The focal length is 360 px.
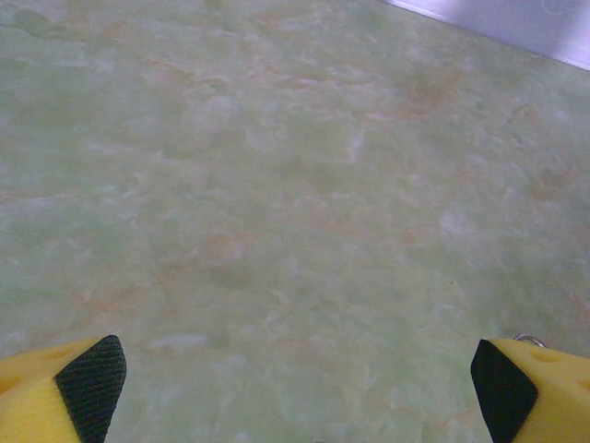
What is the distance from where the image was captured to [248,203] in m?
0.255

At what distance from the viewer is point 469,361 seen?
0.235 m

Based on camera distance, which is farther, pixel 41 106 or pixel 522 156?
pixel 522 156

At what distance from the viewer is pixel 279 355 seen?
0.687 ft

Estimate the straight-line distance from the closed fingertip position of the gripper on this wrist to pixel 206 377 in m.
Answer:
0.124

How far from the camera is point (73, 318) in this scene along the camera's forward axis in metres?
0.193

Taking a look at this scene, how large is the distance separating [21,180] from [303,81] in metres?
0.234

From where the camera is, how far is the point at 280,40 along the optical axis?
0.357 metres

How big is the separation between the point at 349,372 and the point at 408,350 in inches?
1.71

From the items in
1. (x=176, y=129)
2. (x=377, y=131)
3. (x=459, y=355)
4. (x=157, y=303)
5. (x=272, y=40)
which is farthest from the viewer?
(x=272, y=40)

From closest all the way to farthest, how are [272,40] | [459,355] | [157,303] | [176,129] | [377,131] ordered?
1. [157,303]
2. [459,355]
3. [176,129]
4. [377,131]
5. [272,40]

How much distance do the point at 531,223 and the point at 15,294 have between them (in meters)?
0.377

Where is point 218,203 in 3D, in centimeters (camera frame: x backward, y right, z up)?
(-24.9, -5.3, 1.2)

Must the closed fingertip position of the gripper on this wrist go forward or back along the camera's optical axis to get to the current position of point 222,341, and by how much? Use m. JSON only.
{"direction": "forward", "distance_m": 0.110}

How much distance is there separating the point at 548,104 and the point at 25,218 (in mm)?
514

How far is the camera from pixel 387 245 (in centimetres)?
26.5

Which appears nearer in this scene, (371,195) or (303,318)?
(303,318)

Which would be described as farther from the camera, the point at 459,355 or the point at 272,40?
the point at 272,40

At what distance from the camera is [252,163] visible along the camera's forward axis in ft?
0.895

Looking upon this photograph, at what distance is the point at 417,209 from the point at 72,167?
25.1 cm

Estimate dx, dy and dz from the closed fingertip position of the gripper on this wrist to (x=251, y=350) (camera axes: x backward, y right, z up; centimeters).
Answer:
(-11.2, -2.6, -4.4)

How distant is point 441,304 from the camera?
0.251 meters

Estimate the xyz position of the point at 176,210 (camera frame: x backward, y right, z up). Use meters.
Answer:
(-0.239, -0.078, 0.007)

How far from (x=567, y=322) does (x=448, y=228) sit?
0.360ft

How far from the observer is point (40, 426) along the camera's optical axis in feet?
0.228

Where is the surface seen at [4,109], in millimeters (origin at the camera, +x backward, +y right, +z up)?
(-246, -200, 77)

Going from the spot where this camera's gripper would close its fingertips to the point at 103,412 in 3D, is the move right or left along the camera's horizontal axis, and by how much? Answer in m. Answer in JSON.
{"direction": "left", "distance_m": 0.050}
